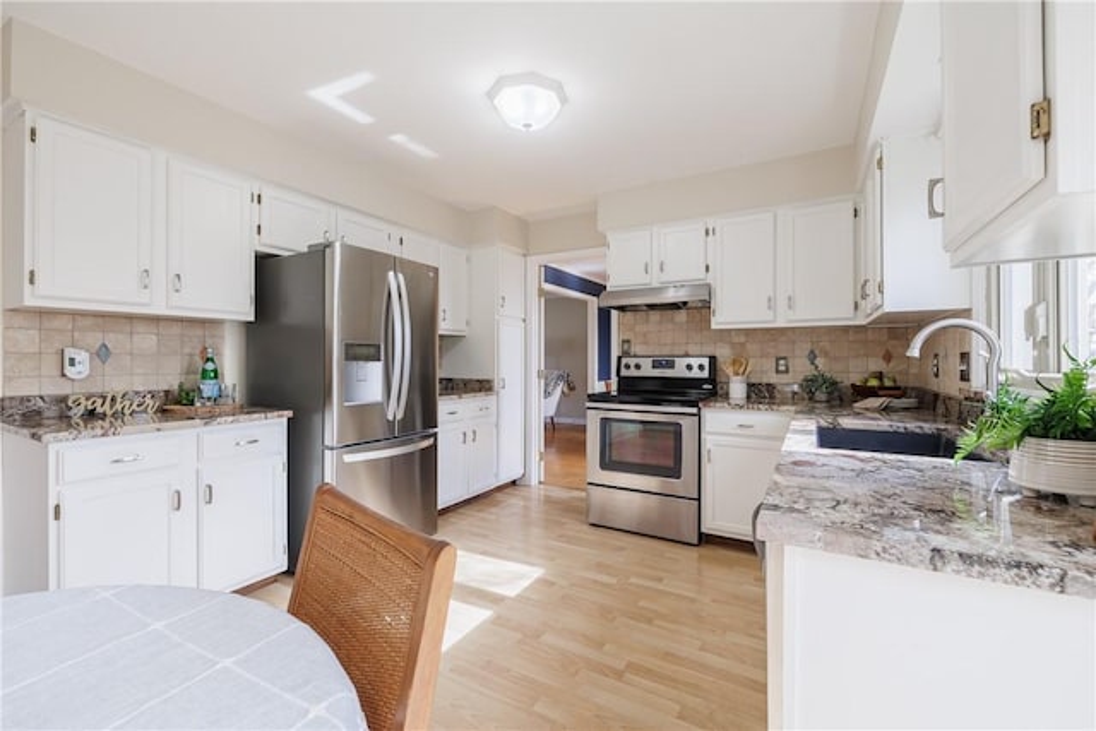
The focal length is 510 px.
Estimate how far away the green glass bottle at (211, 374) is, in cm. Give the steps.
Opposite edges: (209, 347), (209, 402)
Real span ≈ 27.7 cm
Span in the image = 402 − 347 = 55 px
Distance from the camera = focal length × real span / span in the image = 510 × 27.7 / 55 = 256.9 cm
